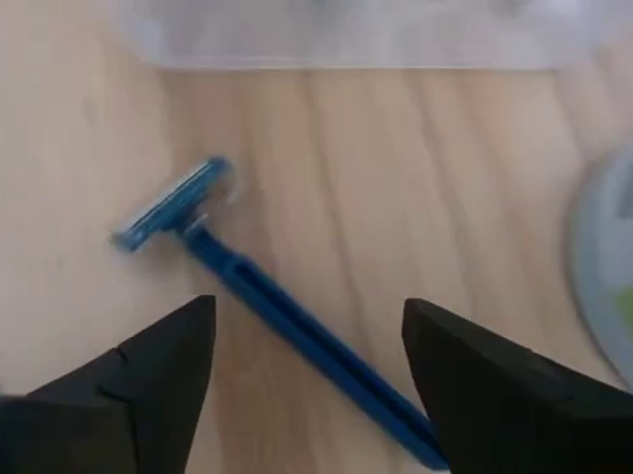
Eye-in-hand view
<question>Checking: how far is the blue razor at x=253, y=285 from my camera right now in inches?</question>
<answer>About 5.1 inches.</answer>
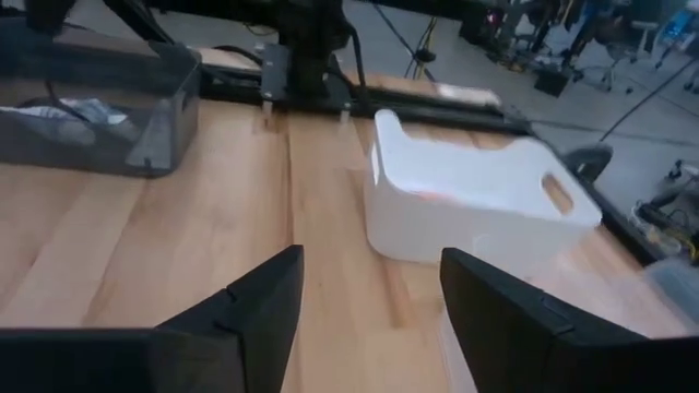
<question>Checking: how far is the point at x=196, y=261 from my camera right now in inches?</question>
<answer>About 11.0 inches.</answer>
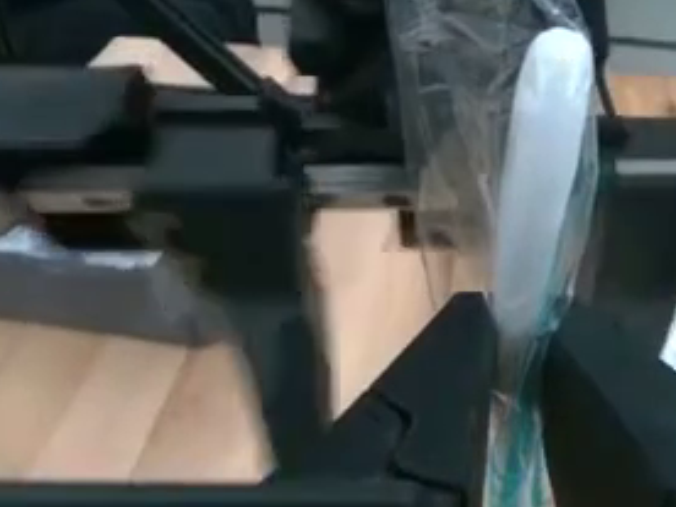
<question>Checking: how far is the wrapped toothbrush at x=522, y=233 from my camera right now in inches?</question>
<answer>About 3.7 inches.</answer>
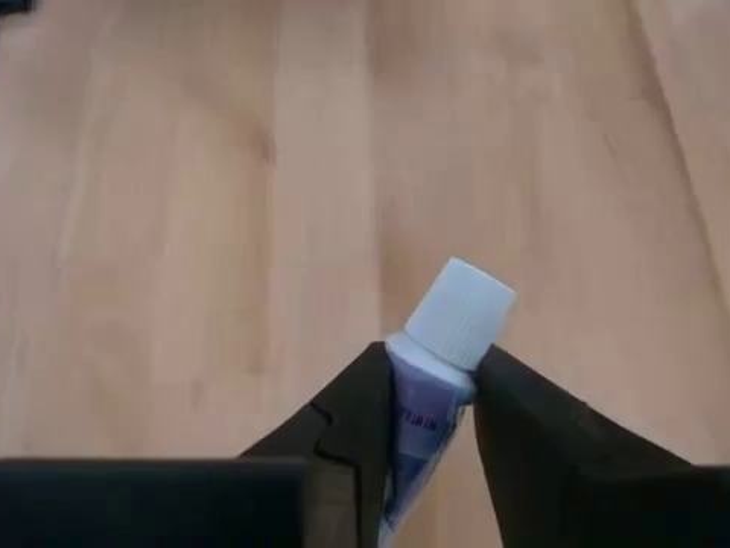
<question>Checking: how far is the pale cap at x=455, y=311 from my camera right now in inches?</question>
<answer>About 3.8 inches.</answer>
